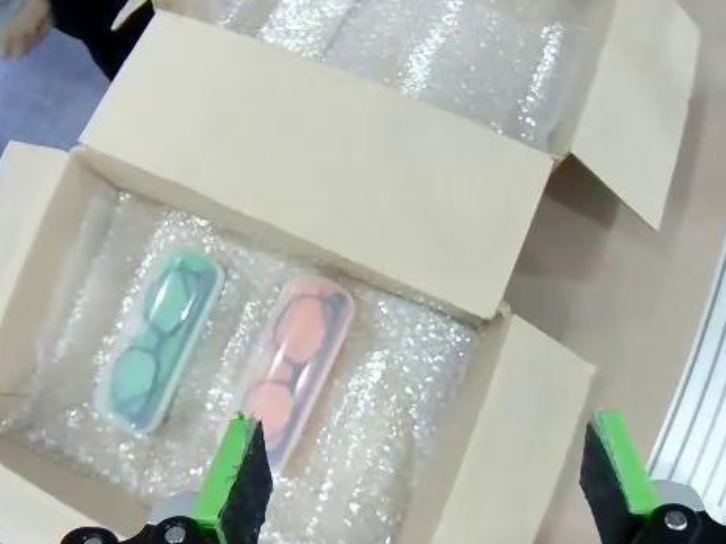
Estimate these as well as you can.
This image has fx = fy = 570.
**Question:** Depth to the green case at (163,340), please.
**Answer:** approximately 45.4 cm

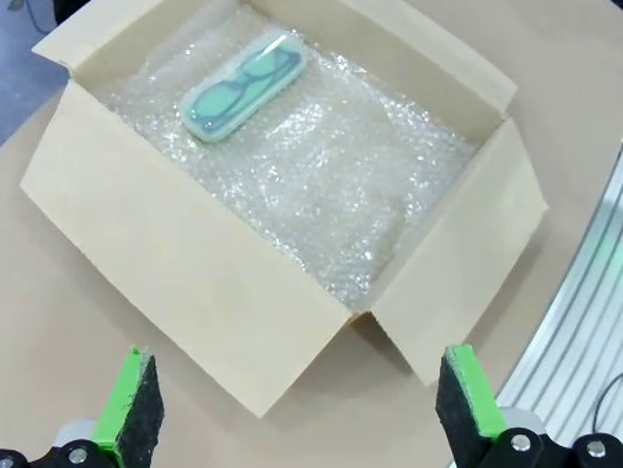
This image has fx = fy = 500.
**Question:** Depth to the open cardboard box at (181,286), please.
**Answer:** approximately 42.3 cm

